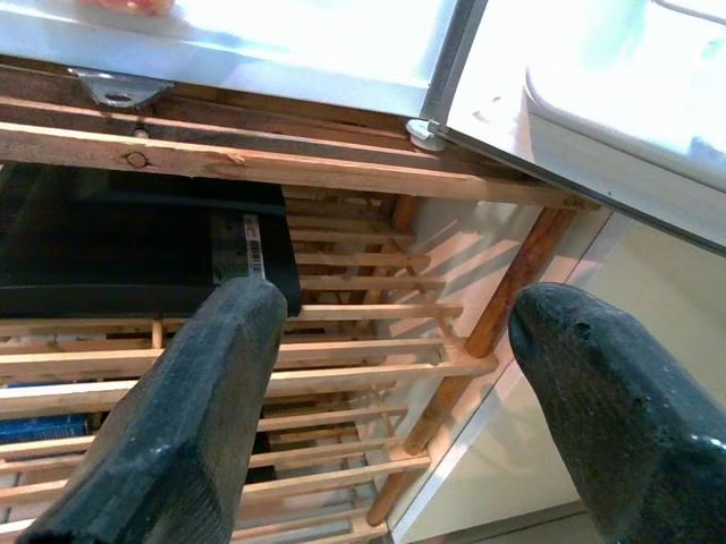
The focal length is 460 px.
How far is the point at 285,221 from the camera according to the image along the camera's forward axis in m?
0.475

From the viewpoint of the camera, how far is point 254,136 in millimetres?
263

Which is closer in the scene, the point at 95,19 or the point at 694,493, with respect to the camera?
the point at 694,493

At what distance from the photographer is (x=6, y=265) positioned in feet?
1.084

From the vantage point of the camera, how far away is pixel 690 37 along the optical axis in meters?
0.171

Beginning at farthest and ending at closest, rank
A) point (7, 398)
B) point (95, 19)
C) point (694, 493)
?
point (7, 398)
point (95, 19)
point (694, 493)

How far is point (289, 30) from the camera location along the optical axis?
0.277 metres

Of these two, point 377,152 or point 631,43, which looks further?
point 377,152

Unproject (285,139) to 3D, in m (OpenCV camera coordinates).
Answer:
(-0.045, -0.075, 0.269)

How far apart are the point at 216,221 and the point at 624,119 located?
345mm

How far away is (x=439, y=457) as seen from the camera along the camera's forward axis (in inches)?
22.91

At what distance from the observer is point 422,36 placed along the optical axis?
0.298 metres

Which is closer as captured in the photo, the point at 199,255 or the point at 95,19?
the point at 95,19

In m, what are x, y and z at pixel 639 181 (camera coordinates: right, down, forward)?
(0.137, -0.042, 0.223)

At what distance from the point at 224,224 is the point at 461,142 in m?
0.242

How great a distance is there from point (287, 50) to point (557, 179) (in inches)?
7.06

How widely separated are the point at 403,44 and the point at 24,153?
22.6 cm

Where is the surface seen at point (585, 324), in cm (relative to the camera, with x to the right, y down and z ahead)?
(3.7, 1.0, 7.5)

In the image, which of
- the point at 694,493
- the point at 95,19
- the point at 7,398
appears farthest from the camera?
the point at 7,398

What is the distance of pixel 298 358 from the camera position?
1.314ft

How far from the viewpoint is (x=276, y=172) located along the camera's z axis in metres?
0.250

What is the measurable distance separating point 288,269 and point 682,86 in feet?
1.036

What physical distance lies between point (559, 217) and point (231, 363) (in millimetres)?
334
